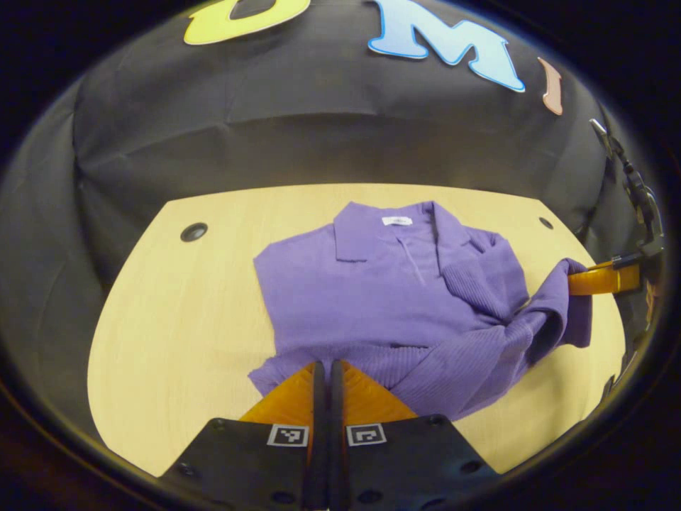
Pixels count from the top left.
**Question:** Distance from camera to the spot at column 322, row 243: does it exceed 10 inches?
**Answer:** yes

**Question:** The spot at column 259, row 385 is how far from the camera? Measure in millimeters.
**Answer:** ~155 millimeters

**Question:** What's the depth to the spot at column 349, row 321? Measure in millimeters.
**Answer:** ~245 millimeters

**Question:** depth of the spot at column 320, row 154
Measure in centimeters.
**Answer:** ~46.5 centimeters

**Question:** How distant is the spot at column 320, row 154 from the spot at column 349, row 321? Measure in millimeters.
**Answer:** ~413 millimeters

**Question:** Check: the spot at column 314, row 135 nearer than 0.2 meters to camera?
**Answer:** no

